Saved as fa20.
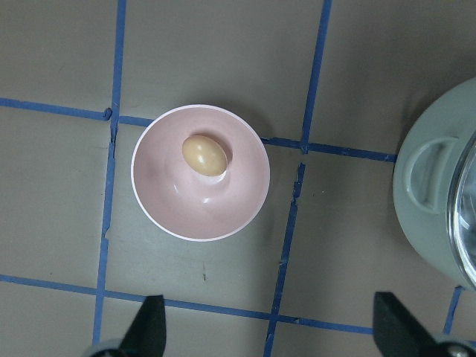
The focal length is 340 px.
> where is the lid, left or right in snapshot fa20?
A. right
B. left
A
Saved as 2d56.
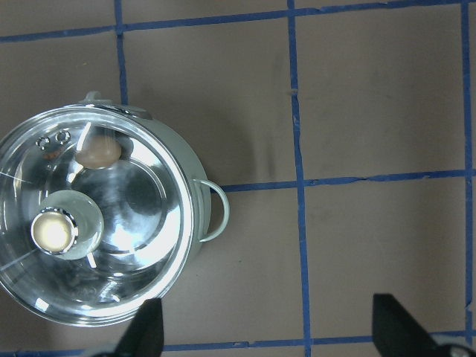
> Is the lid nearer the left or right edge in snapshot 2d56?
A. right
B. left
B
